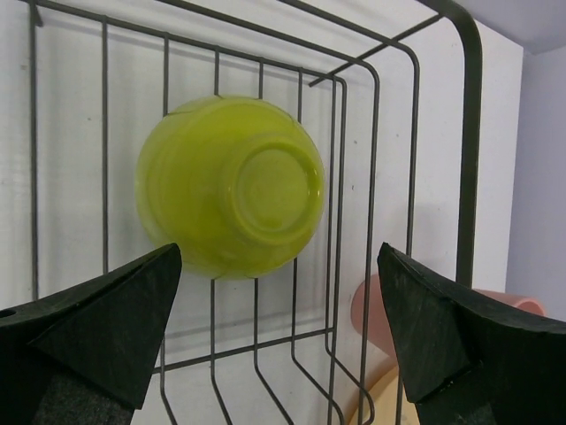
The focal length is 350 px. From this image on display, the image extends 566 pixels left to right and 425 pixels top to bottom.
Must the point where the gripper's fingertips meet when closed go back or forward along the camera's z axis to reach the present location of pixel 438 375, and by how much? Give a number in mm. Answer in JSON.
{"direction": "back", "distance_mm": 62}

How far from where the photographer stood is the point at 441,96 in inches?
14.18

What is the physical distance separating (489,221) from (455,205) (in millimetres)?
81

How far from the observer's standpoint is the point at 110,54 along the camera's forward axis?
0.190m

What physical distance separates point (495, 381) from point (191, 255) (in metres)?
0.133

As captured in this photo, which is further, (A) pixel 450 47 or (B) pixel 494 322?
(A) pixel 450 47

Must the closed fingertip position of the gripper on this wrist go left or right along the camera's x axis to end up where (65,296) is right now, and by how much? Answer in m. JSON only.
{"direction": "left", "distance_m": 0.053}

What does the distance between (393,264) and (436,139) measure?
0.909 feet

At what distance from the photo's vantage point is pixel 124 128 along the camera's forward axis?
19.7 centimetres

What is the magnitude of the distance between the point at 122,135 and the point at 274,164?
9.6cm

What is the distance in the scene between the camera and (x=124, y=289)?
101mm

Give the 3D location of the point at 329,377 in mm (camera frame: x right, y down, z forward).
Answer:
(34, 144, 300)

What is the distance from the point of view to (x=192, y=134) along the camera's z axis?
155 millimetres

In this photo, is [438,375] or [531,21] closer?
[438,375]

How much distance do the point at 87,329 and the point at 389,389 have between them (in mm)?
315

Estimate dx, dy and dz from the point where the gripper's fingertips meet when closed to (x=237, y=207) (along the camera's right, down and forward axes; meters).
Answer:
(-0.018, -0.020, 0.005)

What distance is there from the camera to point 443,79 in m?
0.360

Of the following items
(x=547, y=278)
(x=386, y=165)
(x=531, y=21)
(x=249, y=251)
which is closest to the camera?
(x=249, y=251)

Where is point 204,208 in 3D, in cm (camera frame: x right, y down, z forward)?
(-3.8, -0.1, 15.7)

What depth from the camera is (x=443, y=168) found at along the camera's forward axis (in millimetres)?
371

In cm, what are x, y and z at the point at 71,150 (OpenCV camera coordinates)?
(-11.7, -3.2, 18.4)

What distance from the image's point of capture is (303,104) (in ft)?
0.869

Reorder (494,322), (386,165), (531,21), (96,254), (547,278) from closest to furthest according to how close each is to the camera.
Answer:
(494,322) < (96,254) < (386,165) < (531,21) < (547,278)

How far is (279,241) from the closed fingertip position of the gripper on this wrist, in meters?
0.020

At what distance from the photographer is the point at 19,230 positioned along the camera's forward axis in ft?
0.572

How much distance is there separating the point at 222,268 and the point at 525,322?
129 mm

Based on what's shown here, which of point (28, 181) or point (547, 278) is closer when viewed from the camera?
point (28, 181)
